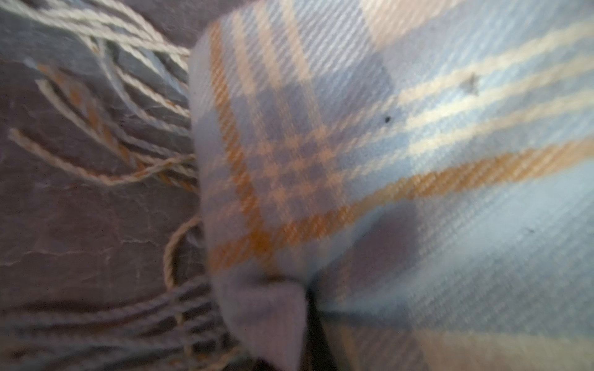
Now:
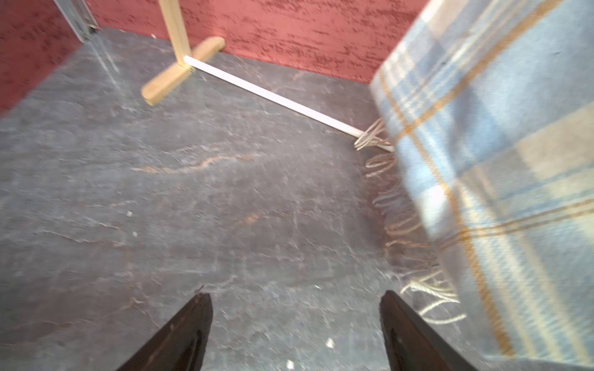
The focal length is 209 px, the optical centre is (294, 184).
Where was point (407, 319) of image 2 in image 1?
on the gripper
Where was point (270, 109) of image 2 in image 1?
out of view
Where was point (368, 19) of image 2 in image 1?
out of view
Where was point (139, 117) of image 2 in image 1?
out of view
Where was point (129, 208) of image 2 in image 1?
out of view
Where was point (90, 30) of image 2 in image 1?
out of view
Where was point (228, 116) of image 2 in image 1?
out of view
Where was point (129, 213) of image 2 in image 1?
out of view
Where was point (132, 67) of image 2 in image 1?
out of view
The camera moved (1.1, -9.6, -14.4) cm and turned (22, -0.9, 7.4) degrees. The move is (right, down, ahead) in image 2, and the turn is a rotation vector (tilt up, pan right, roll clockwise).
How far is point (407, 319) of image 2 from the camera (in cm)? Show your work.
Match in image 1: it moves with the camera, so can't triangulate
Depth by eye ≈ 7.4 cm
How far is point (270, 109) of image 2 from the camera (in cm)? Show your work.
Match in image 1: out of view, so can't triangulate
Depth by eye ≈ 39.8 cm
